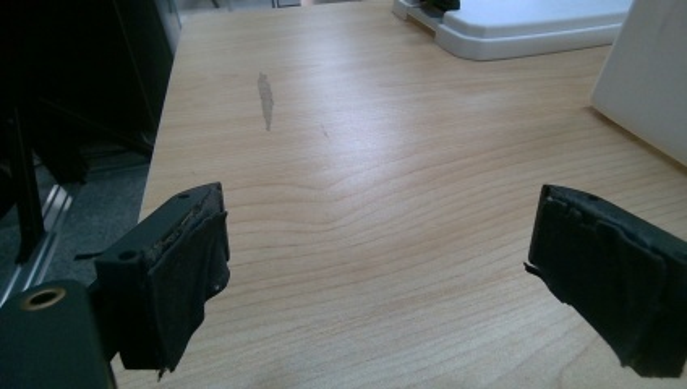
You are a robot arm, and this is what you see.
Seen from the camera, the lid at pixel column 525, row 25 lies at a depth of 0.29 metres.
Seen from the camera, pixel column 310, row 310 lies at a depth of 0.13 metres.
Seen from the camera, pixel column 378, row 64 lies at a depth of 0.30 metres.
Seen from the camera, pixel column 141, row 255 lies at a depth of 0.06 metres.
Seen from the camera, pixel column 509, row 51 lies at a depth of 0.30 metres.
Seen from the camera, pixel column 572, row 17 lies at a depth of 0.30 metres.
